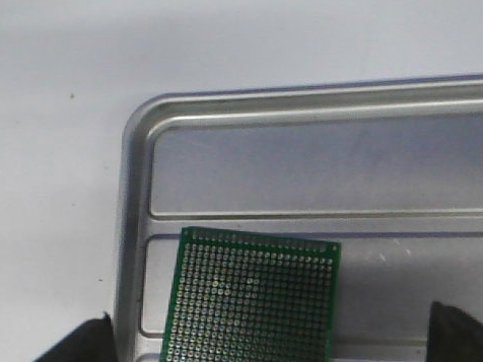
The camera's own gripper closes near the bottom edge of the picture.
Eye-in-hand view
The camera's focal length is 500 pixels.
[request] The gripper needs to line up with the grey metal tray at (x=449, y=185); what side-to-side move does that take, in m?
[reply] right by 0.063 m
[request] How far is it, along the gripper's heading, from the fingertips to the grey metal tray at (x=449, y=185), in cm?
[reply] 7.3 cm
